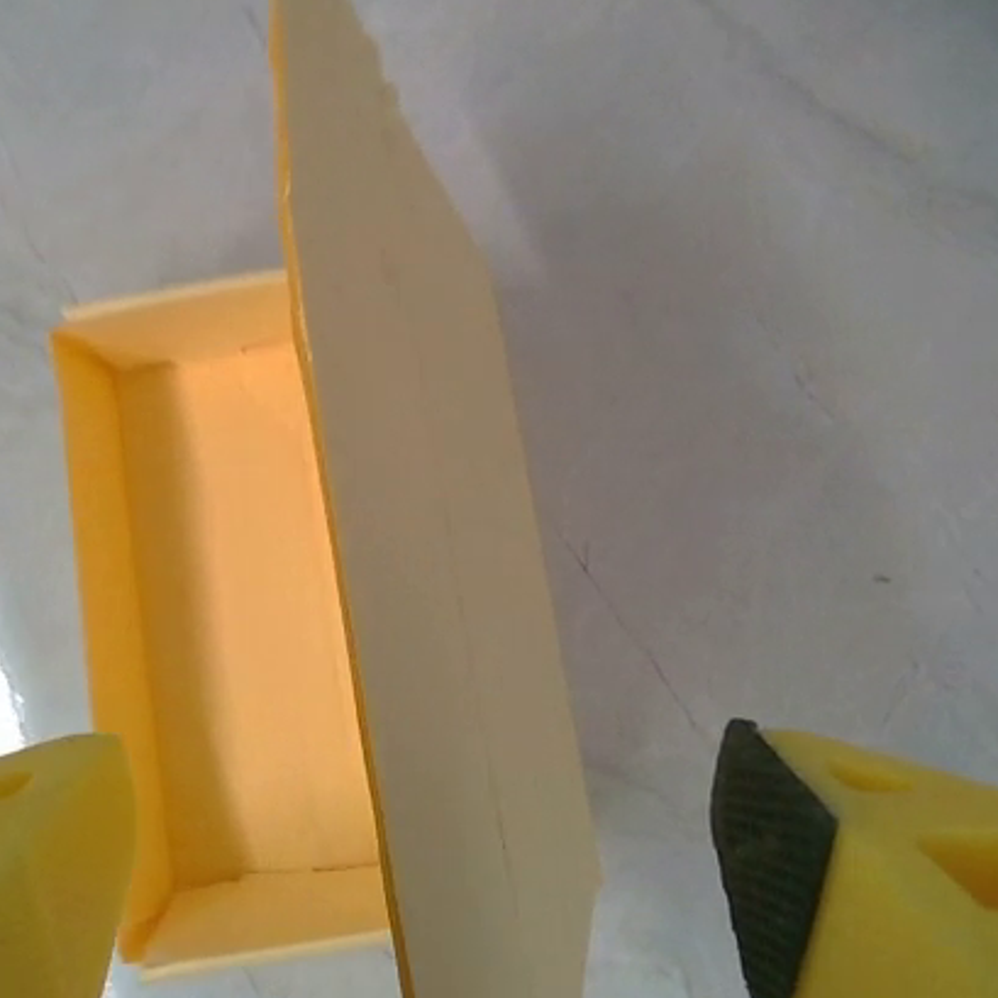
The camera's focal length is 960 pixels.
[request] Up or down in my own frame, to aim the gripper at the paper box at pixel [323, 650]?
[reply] Down.
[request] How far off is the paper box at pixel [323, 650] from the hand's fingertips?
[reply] 0.166 metres.
